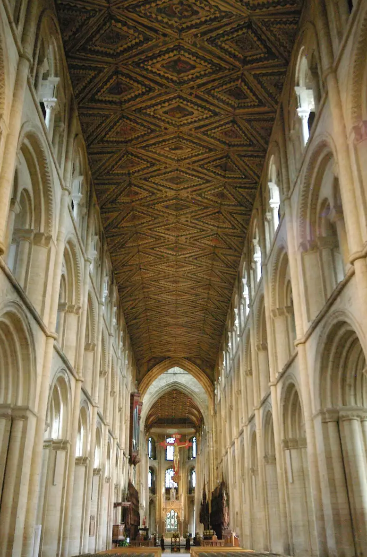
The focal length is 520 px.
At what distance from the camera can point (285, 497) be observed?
53.4 feet

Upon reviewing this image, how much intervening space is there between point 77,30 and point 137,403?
25020 mm

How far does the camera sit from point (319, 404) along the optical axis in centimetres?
1315

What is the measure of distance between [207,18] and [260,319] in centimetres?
1133

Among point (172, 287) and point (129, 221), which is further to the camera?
point (172, 287)

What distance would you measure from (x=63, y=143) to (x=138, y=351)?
25.3 meters

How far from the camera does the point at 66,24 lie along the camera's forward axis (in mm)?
15400

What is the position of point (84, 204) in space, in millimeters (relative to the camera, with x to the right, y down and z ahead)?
(-3780, -2836, 20252)

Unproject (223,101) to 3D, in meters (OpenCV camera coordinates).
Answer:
(1.34, -5.96, 18.04)

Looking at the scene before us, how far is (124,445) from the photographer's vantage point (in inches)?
1299

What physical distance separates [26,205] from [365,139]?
29.1 feet

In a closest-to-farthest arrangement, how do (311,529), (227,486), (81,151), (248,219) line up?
(311,529), (81,151), (248,219), (227,486)

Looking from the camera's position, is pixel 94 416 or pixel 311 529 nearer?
pixel 311 529

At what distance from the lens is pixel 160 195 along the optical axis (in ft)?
74.7

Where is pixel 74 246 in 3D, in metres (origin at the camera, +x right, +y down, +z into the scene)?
(-3.74, -1.08, 18.06)

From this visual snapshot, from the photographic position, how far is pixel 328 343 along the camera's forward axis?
12.9 metres

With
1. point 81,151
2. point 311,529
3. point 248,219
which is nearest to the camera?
point 311,529

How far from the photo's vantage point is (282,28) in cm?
1553

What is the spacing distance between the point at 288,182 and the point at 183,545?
1441 inches

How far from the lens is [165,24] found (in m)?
15.4

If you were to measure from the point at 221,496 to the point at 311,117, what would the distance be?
22720 mm

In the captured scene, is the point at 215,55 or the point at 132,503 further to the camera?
the point at 132,503

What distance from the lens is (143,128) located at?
1921 centimetres
